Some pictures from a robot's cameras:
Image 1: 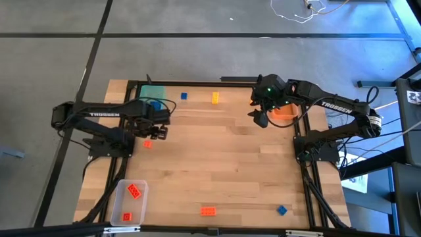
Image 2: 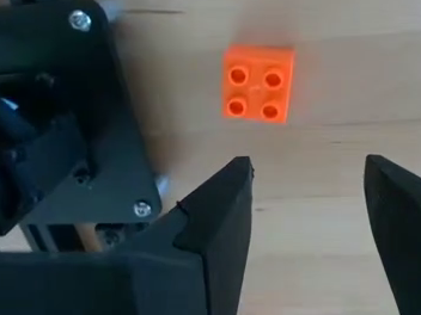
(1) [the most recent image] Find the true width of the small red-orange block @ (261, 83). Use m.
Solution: Roughly 0.033 metres.
